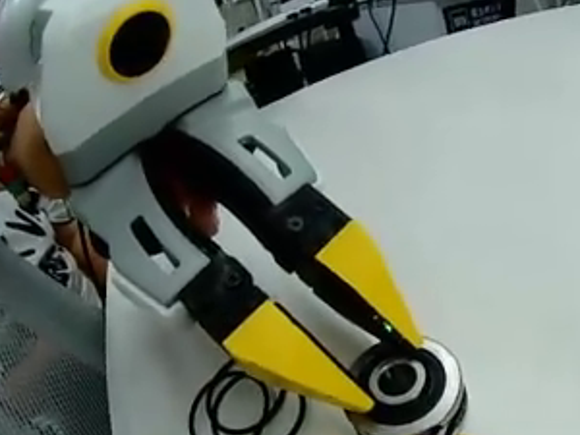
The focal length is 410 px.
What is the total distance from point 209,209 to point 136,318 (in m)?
0.125

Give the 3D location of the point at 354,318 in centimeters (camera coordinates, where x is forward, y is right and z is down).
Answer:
(13.9, 2.2, 3.5)

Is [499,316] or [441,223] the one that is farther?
[441,223]

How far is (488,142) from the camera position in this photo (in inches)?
10.58

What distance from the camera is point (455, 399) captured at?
0.361 feet

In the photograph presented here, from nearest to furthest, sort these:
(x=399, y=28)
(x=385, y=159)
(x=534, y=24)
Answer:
1. (x=385, y=159)
2. (x=534, y=24)
3. (x=399, y=28)

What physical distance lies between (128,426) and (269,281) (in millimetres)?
115

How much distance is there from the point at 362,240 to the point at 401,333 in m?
0.033

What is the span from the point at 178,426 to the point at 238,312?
0.300 feet

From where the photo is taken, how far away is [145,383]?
206mm

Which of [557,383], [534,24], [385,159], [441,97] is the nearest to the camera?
[557,383]

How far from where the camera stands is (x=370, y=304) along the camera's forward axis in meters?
0.128

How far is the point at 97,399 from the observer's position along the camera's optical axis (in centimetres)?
23.6

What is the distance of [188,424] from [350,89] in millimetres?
445

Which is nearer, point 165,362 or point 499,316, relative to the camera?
point 499,316

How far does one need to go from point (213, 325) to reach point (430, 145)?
0.761 ft

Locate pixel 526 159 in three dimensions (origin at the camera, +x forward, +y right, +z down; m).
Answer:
(0.231, 0.150, -0.041)

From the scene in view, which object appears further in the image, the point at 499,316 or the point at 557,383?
the point at 499,316

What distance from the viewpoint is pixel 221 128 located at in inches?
6.24

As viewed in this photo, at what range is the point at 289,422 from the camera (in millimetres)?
150

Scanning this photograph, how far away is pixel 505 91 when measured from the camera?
339 millimetres

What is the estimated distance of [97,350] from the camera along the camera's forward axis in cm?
27.4

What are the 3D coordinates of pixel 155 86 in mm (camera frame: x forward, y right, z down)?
(135, -50, -45)
